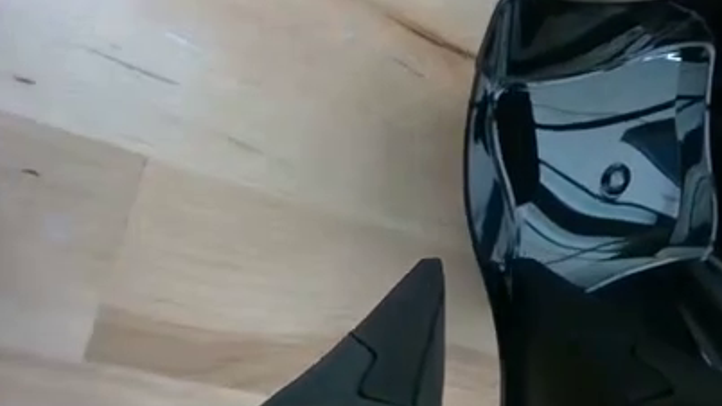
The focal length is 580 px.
the spot at pixel (x=49, y=396) depth estimate ... 12.6 centimeters
distance the spot at pixel (x=133, y=180) to the spot at pixel (x=20, y=367) ... 4.5 centimeters
viewer distance to the spot at pixel (x=602, y=288) ... 12.1 centimeters
greater camera distance (the spot at pixel (x=413, y=284), the spot at pixel (x=342, y=191)) ... the spot at pixel (x=342, y=191)
the spot at pixel (x=20, y=367) camera distance ... 12.3 centimeters
the spot at pixel (x=559, y=302) depth (from camera) ... 8.3 centimeters
real distance the spot at pixel (x=342, y=191) to the spot at pixel (x=49, y=396) ... 7.2 centimeters
the spot at pixel (x=413, y=284) / the spot at pixel (x=602, y=288) distance ... 5.3 centimeters
